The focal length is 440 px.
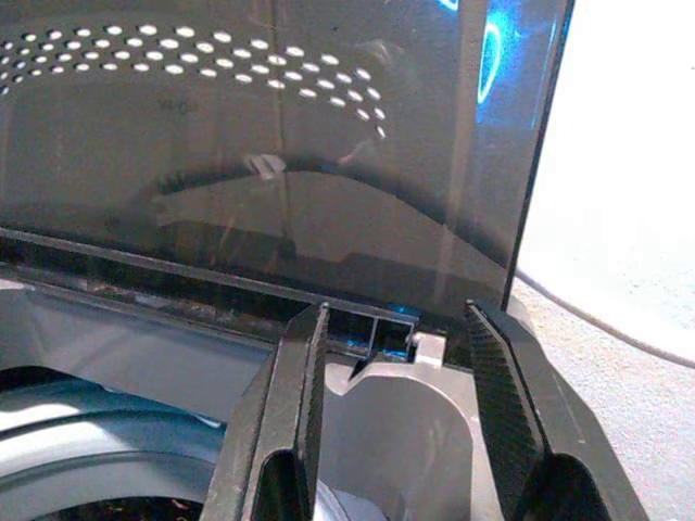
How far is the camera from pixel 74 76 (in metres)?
0.247

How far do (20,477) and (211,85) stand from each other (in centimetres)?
35.3

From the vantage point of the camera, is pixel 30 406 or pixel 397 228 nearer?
pixel 397 228

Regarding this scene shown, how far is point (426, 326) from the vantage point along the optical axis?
0.214 meters

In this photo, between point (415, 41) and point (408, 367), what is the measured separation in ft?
0.467

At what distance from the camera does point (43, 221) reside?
0.290 meters

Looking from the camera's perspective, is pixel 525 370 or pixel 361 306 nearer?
pixel 525 370

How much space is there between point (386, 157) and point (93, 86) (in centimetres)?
17.5

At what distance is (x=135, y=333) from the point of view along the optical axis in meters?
0.256

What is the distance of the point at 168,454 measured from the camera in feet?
1.122

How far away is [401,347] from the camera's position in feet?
0.676

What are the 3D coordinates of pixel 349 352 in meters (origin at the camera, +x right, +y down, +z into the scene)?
(0.000, 0.047, 0.209)

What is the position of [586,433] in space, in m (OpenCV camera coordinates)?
(0.038, 0.029, 0.069)

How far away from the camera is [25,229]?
29.1 centimetres

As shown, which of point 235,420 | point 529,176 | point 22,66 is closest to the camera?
point 235,420

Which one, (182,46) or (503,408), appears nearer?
(503,408)

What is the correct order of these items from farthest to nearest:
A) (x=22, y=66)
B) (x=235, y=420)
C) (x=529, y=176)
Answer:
(x=22, y=66) → (x=529, y=176) → (x=235, y=420)

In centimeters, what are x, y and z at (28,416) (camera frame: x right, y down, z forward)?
(-25.3, 12.7, 33.8)

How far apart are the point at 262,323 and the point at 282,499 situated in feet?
0.546

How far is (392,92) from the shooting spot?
19.8cm

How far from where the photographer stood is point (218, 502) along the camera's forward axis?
0.206 ft

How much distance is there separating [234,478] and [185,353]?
0.644ft
